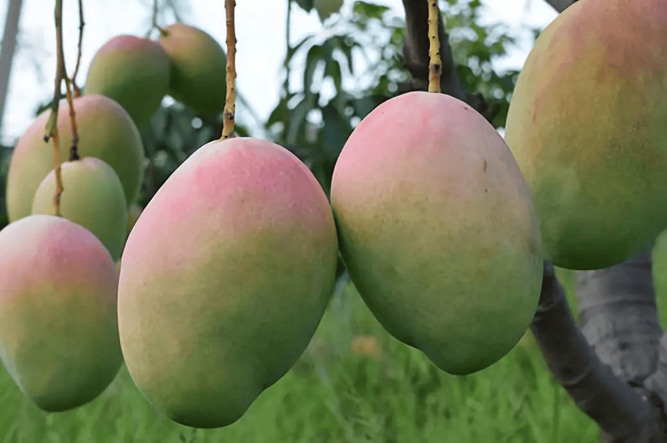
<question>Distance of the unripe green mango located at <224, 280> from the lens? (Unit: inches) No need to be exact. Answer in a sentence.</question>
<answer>The unripe green mango located at <224, 280> appears at a camera distance of 18 in.</answer>
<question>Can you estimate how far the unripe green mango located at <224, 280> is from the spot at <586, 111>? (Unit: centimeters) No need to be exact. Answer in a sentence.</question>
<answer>The vector from the spot at <586, 111> to the unripe green mango located at <224, 280> has a length of 17 cm.</answer>
